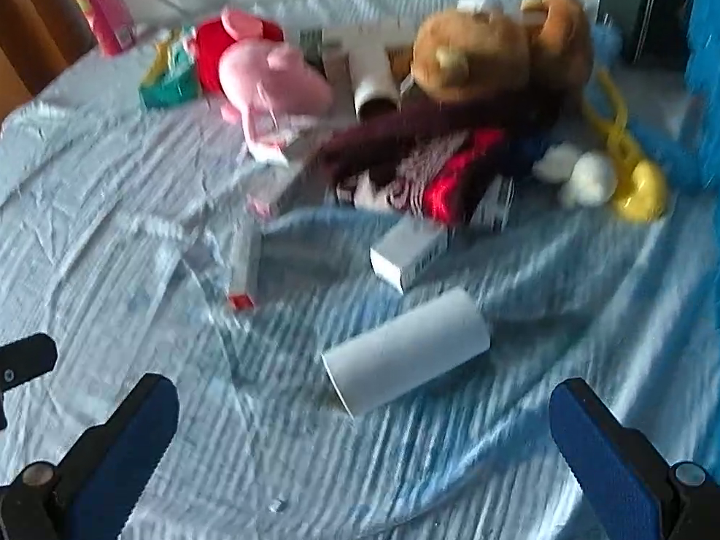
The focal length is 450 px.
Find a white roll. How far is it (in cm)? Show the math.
Location: (382, 364)
Endpoints: (335, 388), (480, 315)
Apparent span = sqrt((480 - 335)**2 + (388 - 315)**2) = 162 px
True span ~ 10.1 cm
Depth = focal length * true span / apparent span = 450 * 10.1 / 162 = 28.1 cm
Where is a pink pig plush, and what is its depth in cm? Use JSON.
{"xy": [265, 78], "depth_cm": 38.3}
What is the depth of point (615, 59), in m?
0.440
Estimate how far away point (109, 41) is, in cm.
63.6
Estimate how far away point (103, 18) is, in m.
0.599
